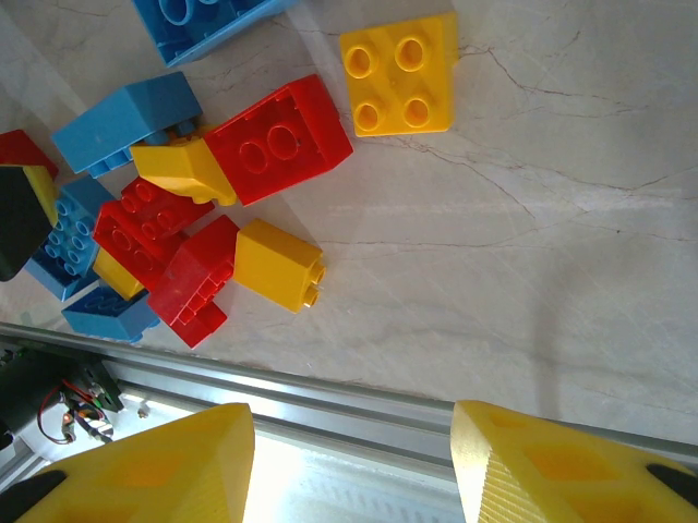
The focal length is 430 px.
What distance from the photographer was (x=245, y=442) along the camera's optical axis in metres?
0.087

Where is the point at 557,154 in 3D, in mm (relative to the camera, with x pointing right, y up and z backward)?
(69, 35, -138)

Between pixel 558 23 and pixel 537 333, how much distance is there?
0.114 metres

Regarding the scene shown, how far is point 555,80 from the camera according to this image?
0.418ft

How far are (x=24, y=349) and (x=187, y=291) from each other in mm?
335

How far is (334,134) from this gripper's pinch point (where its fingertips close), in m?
0.102

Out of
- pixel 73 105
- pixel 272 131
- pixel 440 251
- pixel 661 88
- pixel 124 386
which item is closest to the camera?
pixel 661 88

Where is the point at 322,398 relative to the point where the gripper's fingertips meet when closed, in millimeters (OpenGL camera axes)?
(-15, -49, -175)

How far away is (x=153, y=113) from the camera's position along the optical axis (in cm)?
16.9

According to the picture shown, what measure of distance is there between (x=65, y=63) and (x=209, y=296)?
135mm

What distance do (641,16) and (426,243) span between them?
0.316 feet

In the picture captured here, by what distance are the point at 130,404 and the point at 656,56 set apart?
451 mm

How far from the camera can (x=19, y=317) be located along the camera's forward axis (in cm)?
42.0

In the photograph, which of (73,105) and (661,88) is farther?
(73,105)

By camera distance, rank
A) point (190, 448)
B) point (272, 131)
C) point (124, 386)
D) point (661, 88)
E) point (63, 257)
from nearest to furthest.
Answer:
point (190, 448), point (661, 88), point (272, 131), point (63, 257), point (124, 386)

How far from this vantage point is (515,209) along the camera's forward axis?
15.3cm

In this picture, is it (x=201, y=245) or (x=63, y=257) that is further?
(x=63, y=257)

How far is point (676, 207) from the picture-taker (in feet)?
0.430

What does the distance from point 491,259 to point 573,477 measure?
107mm

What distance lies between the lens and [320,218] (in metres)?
0.193

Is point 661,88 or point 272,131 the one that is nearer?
point 661,88

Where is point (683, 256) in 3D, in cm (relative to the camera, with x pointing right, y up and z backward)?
(11.0, 0.2, -13.8)

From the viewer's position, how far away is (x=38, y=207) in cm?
22.6

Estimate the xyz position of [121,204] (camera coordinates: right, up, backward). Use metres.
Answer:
(-0.113, 0.030, -0.216)

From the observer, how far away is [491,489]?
0.228 ft

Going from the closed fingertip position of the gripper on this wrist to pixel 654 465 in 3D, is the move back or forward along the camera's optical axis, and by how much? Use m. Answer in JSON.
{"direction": "back", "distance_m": 0.031}

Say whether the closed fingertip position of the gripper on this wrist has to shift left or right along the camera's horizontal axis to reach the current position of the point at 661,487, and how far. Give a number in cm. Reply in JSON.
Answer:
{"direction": "right", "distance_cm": 4.1}
